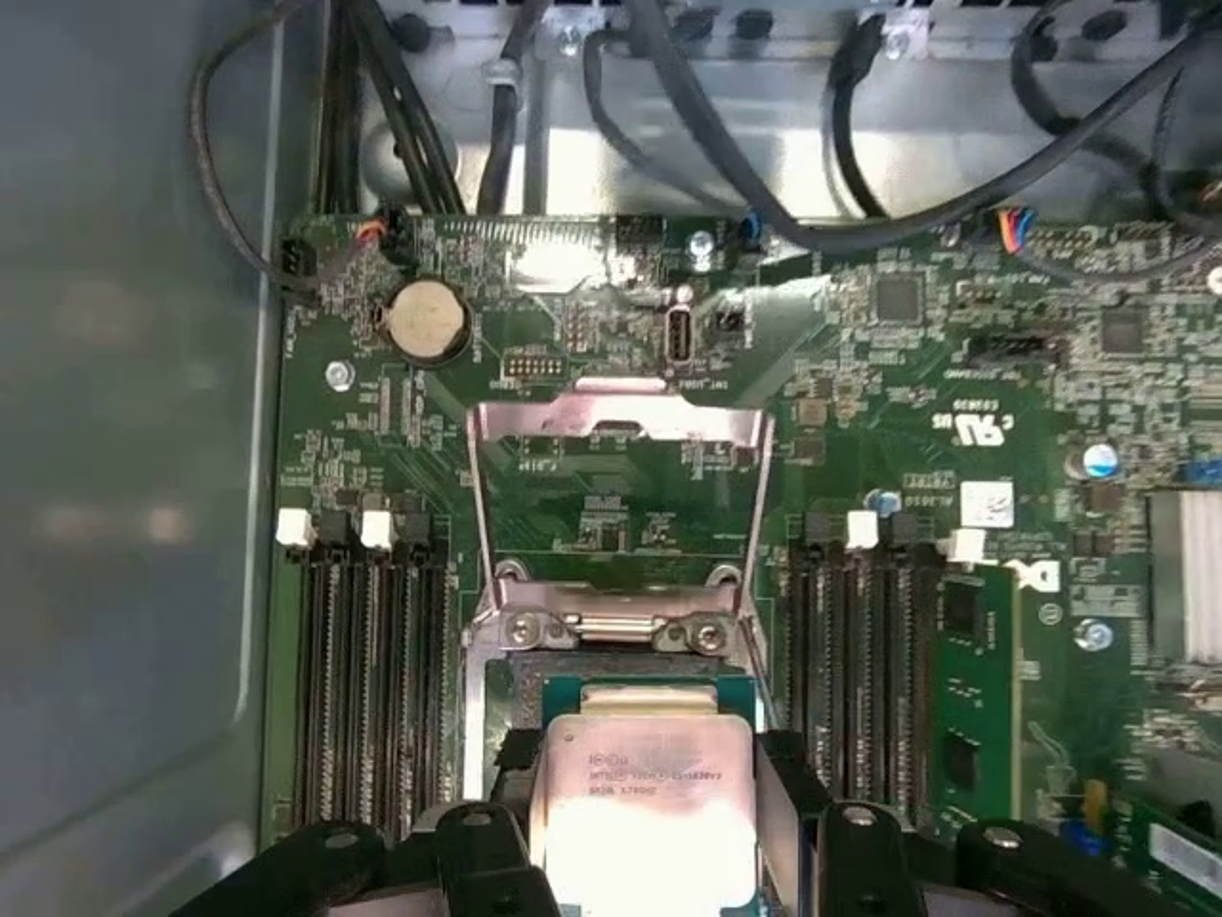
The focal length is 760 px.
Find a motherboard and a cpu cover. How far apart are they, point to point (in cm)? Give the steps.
Motherboard: at (898, 383), depth ≈ 19.6 cm
Cpu cover: at (623, 405), depth ≈ 19.3 cm
Gap across the image ≈ 7.1 cm
Depth gap = 19.6 - 19.3 = 0.3 cm
Distance = √(gap across the image² + depth gap²) = √(7.1² + 0.3²) = 7.1 cm
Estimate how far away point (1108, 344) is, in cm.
19.4
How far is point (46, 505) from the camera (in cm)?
12.4
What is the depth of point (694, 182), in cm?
21.4
